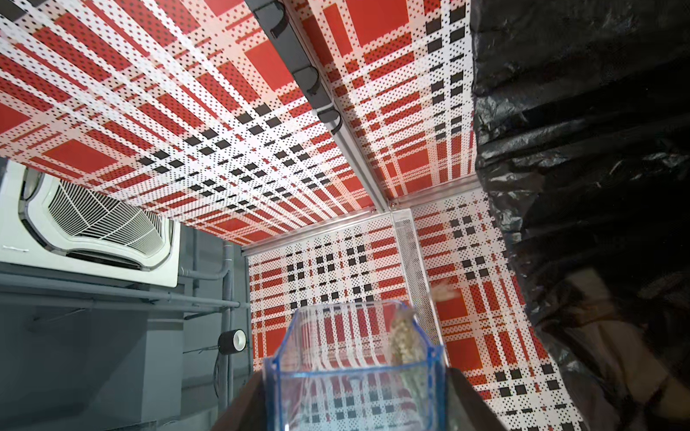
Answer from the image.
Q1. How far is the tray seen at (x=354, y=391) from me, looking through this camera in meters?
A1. Approximately 0.075 m

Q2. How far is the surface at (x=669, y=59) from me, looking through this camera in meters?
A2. Approximately 0.176 m

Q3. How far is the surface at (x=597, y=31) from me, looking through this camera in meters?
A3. Approximately 0.181 m

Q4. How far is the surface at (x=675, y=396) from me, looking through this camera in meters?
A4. Approximately 0.129 m

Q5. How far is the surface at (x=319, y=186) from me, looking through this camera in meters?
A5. Approximately 0.728 m

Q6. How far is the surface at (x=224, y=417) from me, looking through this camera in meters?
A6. Approximately 0.073 m

